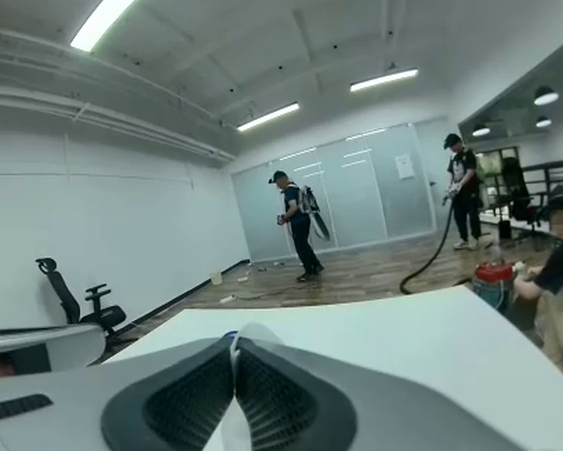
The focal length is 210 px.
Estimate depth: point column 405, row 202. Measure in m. 4.133 m
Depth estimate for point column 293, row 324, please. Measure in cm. 48.0 cm
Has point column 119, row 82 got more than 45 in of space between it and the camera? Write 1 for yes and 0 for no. 1
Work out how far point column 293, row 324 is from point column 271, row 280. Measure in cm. 291.7 cm
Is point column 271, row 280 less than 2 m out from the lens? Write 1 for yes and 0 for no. 0
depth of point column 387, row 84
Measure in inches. 155.7 in
